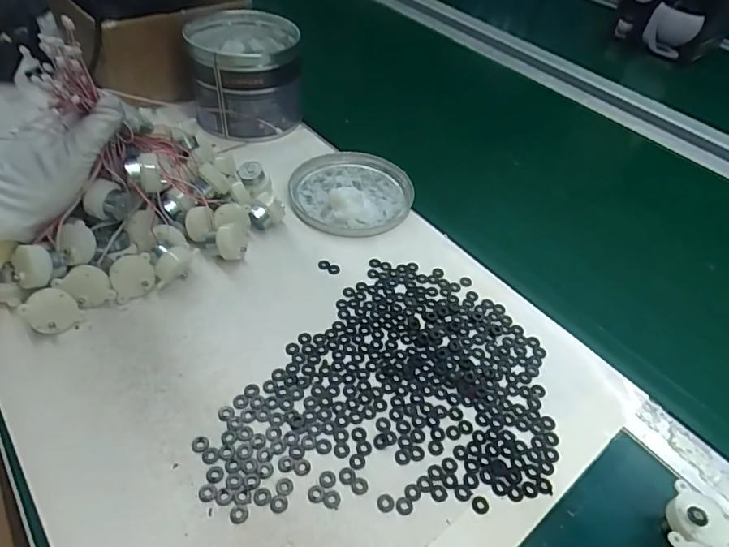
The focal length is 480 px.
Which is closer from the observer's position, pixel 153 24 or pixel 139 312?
pixel 139 312

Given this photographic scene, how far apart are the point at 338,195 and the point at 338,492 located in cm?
28.5

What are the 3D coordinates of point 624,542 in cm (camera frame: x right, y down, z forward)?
(16.2, 16.7, 29.8)

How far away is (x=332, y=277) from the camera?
1.407 ft

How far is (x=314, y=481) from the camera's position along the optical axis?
306 millimetres

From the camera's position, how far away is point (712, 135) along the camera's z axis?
663 millimetres

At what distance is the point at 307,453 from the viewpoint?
12.52 inches

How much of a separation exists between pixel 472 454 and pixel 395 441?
5.3 cm

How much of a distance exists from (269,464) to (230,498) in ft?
0.099

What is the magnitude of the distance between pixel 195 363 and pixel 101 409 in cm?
6.7

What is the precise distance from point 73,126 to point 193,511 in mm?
281

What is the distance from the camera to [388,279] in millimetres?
433

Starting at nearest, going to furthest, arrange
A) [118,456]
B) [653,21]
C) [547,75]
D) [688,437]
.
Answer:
1. [118,456]
2. [688,437]
3. [547,75]
4. [653,21]

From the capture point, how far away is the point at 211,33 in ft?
1.847

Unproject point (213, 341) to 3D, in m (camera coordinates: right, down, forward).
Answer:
(-0.118, 0.053, 0.375)

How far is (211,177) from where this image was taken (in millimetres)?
431

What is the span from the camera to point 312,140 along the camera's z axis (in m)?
0.577

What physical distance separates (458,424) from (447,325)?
87 mm

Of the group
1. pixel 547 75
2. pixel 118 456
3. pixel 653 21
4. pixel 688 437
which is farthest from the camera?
pixel 653 21

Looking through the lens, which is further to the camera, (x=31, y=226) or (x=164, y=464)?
(x=31, y=226)

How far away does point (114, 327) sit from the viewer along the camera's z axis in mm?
374

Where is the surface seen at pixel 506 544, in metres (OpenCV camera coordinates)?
(0.087, 0.165, 0.291)

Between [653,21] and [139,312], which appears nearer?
[139,312]
